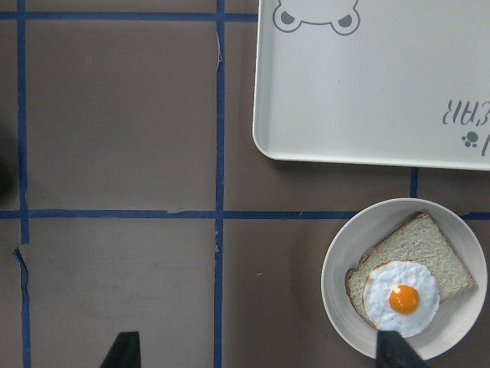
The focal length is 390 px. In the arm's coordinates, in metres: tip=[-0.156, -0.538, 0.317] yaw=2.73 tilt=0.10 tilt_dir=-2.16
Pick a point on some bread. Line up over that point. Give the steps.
Bread: pixel (418, 242)
Going straight down, the gripper lands at: (232, 246)
Gap right in the image ≈ 0.221 m
Gap up in the image ≈ 0.001 m
Image right, in the arm's axes = (cos(yaw), sin(yaw)) = (cos(2.73), sin(2.73)) = (-0.916, 0.400)
Image up, in the arm's axes = (-sin(yaw), cos(yaw)) = (-0.400, -0.916)
Move = gap right × image right + gap up × image up = 0.221 × (-0.916, 0.400) + 0.001 × (-0.400, -0.916) = (-0.203, 0.087) m
Target = tip + move = (-0.156, -0.538) + (-0.203, 0.087) = (-0.359, -0.451) m
Distance to move = √((-0.203)² + 0.087²) = 0.221 m
Lined up already (within 0.02 m)? 0.221 ≥ 0.02, so no
